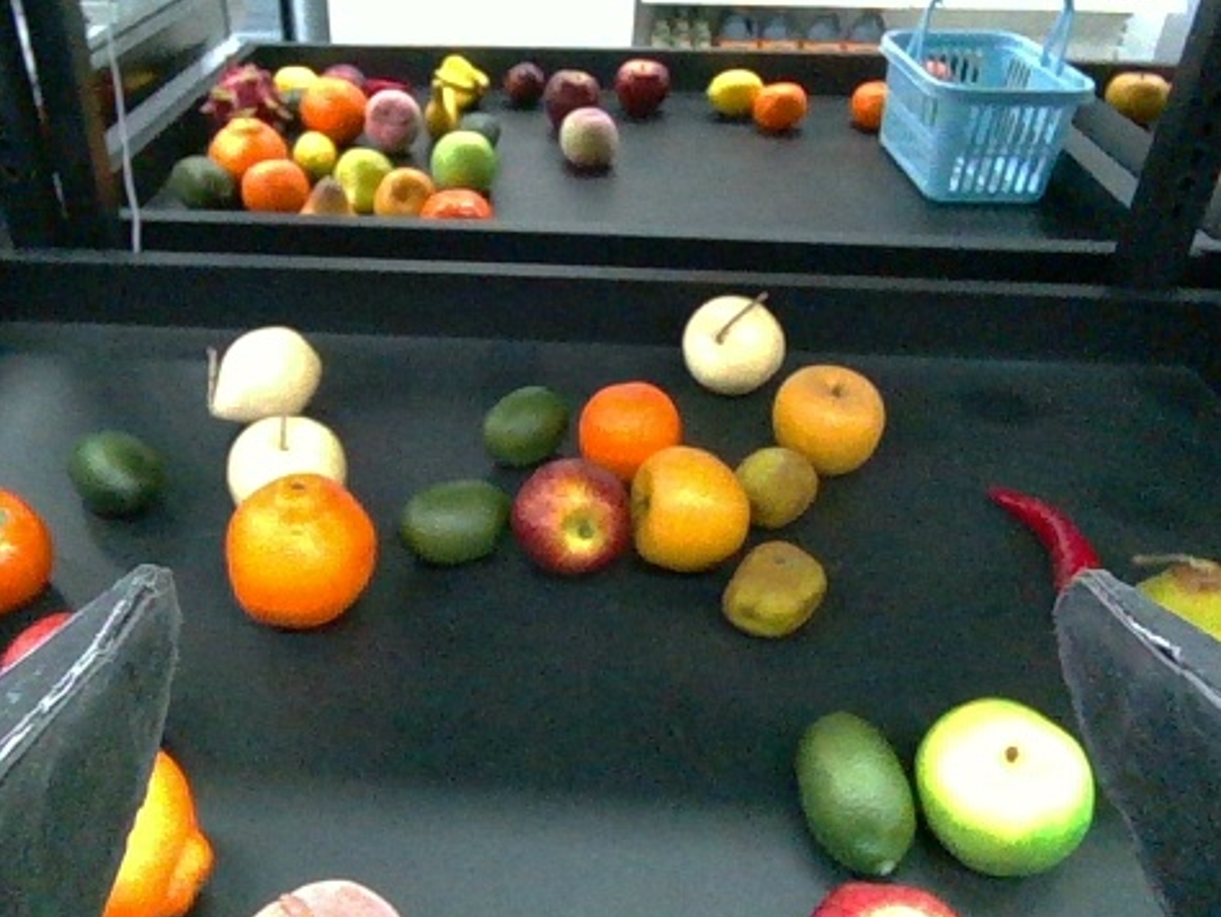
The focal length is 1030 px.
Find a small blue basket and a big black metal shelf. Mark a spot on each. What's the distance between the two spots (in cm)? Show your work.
Small blue basket: pixel (982, 109), depth ≈ 132.1 cm
Big black metal shelf: pixel (477, 727), depth ≈ 59.7 cm
Offset in the image plane ≈ 82.9 cm
Depth offset = 132.1 - 59.7 = 72.4 cm
Straight-line distance = sqrt(offset in the image plane^2 + depth offset^2) = sqrt(82.9^2 + 72.4^2) = 110.1 cm
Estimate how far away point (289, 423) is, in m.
0.741
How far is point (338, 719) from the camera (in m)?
0.599
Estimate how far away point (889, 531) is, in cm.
74.9
